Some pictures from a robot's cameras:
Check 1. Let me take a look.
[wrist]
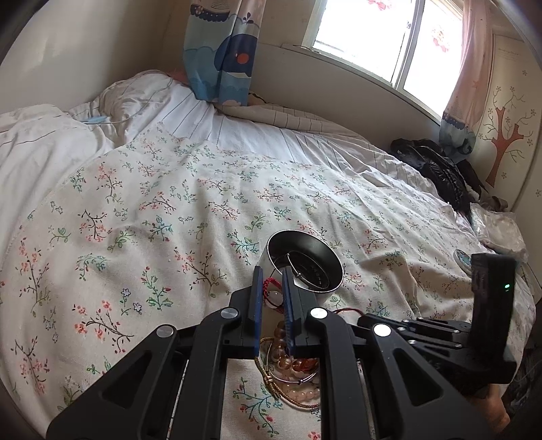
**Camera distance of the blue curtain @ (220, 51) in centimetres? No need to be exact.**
About 65 cm from the camera.

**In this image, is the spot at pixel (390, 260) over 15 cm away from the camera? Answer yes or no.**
yes

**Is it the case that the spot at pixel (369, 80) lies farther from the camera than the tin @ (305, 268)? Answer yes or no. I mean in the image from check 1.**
yes

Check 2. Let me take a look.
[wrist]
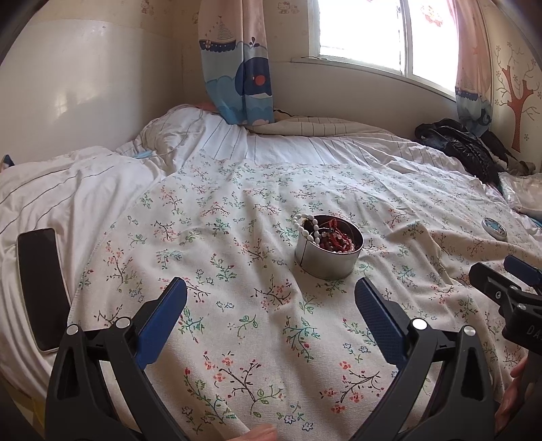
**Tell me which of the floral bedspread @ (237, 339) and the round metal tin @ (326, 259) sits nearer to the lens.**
The floral bedspread.

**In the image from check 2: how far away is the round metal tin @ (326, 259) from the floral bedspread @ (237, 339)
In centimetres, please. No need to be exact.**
About 15 cm apart.

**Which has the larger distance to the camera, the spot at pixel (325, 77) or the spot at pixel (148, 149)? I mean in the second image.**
Looks like the spot at pixel (325, 77).

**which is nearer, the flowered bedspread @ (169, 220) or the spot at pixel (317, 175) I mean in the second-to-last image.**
The nearer one is the flowered bedspread @ (169, 220).

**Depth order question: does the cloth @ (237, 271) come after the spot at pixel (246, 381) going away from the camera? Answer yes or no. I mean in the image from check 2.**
yes

